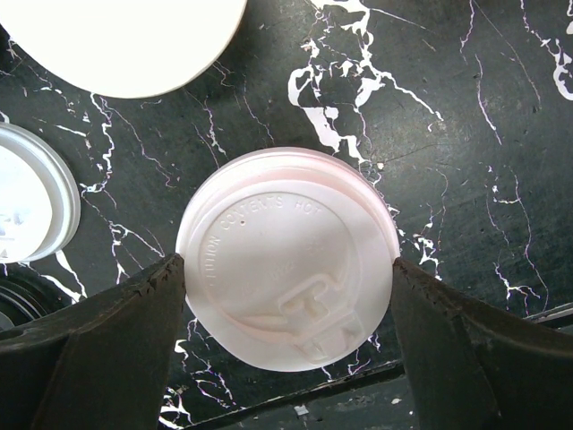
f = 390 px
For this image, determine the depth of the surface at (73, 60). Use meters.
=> About 0.130 m
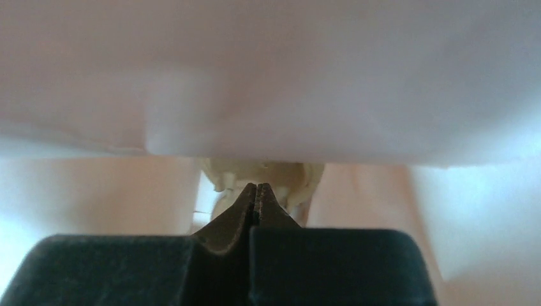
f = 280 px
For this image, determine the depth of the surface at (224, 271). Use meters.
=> About 0.051 m
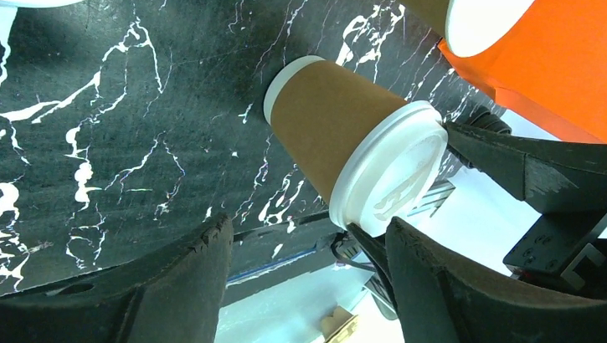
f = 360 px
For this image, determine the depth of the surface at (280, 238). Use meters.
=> About 0.418 m
